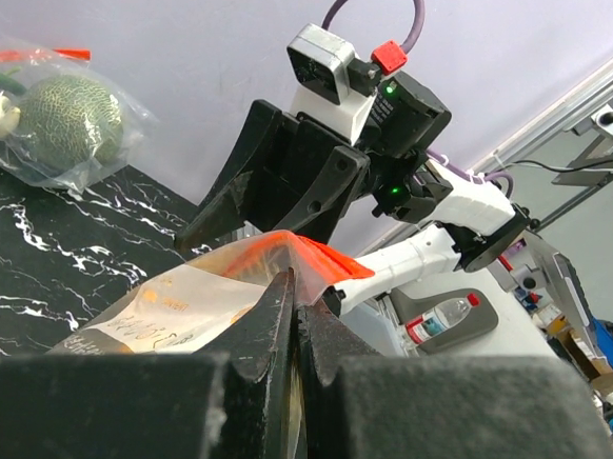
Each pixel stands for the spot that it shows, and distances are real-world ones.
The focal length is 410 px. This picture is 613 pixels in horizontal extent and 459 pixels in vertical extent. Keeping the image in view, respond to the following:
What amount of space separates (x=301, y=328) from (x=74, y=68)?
0.57 m

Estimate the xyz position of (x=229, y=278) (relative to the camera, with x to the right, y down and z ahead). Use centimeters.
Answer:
(-3.1, 1.9, 16.3)

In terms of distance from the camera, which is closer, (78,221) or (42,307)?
(42,307)

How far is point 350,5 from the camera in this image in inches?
24.32

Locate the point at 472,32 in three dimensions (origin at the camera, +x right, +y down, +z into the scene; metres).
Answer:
(0.274, -0.326, 0.683)

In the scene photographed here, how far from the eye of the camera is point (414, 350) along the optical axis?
110.9cm

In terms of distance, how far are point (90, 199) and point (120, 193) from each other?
0.202 ft

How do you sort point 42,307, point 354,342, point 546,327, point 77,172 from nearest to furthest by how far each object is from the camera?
point 354,342 → point 42,307 → point 77,172 → point 546,327

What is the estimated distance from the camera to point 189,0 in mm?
584

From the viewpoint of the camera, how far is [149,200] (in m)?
0.65

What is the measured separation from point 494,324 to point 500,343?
0.10 m

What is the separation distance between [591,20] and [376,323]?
0.75 m

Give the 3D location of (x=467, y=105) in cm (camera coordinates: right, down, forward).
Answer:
(29.6, -22.8, 76.5)

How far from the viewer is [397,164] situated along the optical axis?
1.243 feet

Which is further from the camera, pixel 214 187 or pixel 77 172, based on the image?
pixel 77 172

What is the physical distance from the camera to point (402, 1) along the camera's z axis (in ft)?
2.05

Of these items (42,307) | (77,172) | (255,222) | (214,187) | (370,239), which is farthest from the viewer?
(370,239)

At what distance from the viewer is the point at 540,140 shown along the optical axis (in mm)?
798

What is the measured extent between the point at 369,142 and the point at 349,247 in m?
0.60

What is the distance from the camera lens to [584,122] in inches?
30.99

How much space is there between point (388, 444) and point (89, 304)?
0.49 meters

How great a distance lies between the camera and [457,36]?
68.4 cm

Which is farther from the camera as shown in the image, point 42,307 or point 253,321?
point 42,307
